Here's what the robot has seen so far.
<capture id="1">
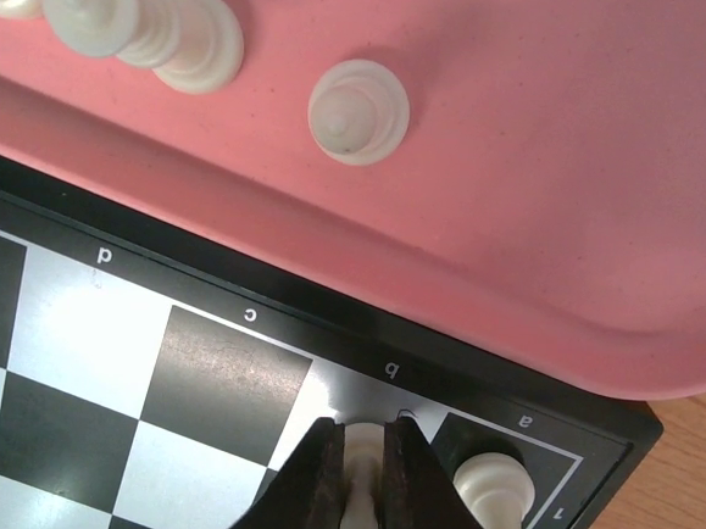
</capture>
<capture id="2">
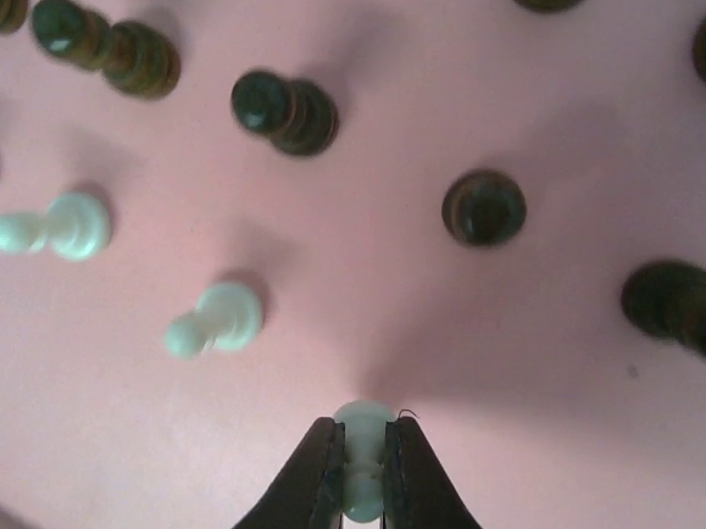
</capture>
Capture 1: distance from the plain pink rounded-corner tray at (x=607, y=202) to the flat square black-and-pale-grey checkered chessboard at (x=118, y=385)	4.5 inches.
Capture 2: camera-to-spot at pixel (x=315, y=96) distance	3.6 inches.
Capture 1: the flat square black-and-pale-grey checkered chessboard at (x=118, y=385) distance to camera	4.2 inches.
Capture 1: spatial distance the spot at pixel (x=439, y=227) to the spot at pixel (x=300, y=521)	2.6 inches.
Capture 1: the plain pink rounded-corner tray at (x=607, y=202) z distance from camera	3.9 inches.
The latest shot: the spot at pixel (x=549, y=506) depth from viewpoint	4.1 inches.
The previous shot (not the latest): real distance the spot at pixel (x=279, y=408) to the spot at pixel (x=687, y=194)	3.9 inches.
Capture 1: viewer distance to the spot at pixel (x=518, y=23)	3.6 inches.
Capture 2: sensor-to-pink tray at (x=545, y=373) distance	3.9 inches.
